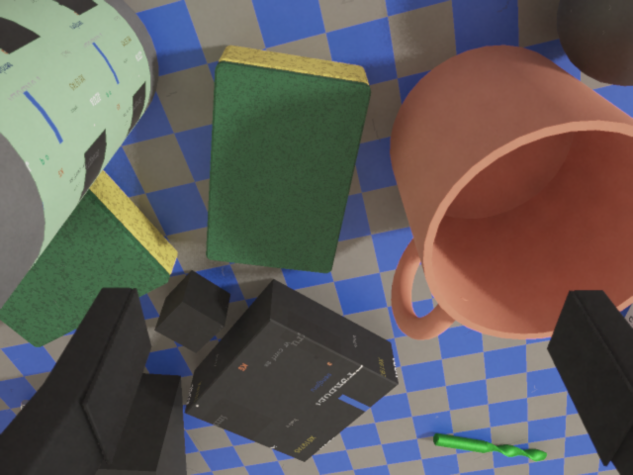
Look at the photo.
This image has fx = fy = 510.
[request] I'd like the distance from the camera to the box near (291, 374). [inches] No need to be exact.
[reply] 12 inches
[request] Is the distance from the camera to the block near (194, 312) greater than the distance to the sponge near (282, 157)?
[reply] yes
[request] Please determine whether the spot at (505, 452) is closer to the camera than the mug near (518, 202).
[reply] no
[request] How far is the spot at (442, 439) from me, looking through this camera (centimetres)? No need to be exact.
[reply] 38 centimetres
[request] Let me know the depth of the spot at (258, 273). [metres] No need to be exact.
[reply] 0.30 metres
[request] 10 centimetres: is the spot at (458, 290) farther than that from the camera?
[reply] yes
